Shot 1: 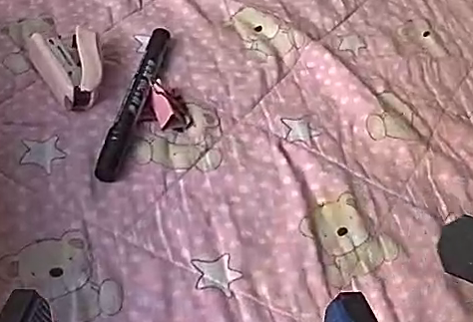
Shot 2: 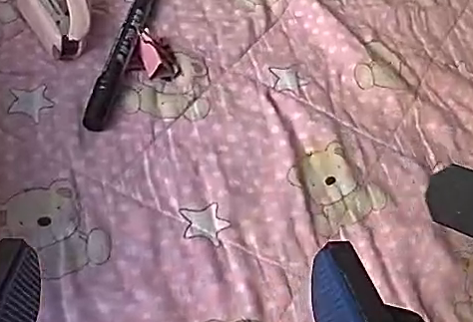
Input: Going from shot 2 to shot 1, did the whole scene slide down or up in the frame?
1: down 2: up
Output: 1
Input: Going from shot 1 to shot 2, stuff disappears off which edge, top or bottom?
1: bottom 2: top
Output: 2
